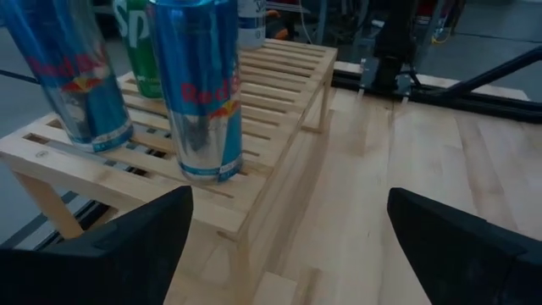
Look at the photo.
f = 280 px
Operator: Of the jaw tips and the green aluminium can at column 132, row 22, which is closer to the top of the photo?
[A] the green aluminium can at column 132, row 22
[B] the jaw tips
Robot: A
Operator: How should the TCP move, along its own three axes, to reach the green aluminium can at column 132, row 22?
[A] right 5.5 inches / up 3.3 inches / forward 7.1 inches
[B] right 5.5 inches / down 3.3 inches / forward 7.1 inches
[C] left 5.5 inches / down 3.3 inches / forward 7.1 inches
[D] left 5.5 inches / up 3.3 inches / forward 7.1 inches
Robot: D
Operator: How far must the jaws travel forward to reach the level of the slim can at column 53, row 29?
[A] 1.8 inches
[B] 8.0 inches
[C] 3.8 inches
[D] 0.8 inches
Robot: C
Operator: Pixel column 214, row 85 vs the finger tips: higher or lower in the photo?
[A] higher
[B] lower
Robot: A
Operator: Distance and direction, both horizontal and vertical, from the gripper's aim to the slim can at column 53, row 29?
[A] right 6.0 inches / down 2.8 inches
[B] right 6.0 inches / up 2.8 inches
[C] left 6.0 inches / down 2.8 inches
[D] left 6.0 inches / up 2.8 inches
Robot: D
